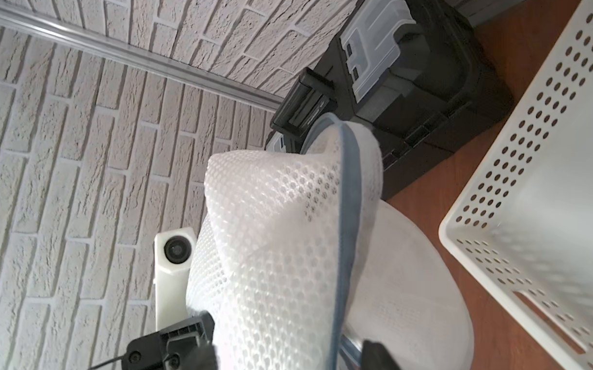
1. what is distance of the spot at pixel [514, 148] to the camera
The depth is 36.5 centimetres.
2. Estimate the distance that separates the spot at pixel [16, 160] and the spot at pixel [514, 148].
Approximately 88.2 centimetres.
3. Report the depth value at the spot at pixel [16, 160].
Roughly 67.2 centimetres from the viewpoint.
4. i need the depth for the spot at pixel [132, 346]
The spot at pixel [132, 346] sits about 24.2 centimetres away.
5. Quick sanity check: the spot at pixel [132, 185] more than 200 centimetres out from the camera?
No
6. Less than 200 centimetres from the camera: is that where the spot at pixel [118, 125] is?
Yes
